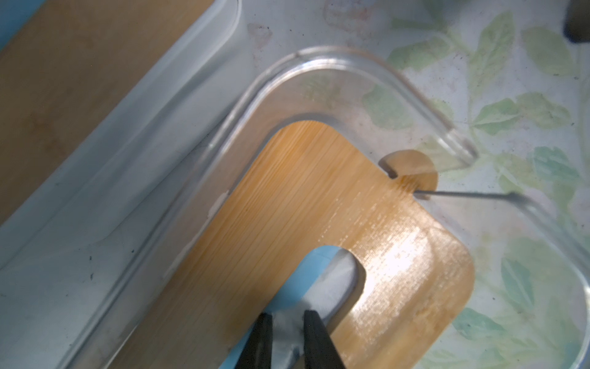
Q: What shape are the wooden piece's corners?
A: The corners are rounded.
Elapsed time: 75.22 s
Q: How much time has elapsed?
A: 75.22 s
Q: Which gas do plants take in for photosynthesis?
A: Carbon dioxide
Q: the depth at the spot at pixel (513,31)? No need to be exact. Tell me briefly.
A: 0.15 metres.
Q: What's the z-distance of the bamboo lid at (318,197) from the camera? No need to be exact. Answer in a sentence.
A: I'd say 0.09 metres.
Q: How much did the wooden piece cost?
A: I can't tell its price from the photo.
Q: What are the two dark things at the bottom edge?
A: They look like the tips of the gripper's fingers.
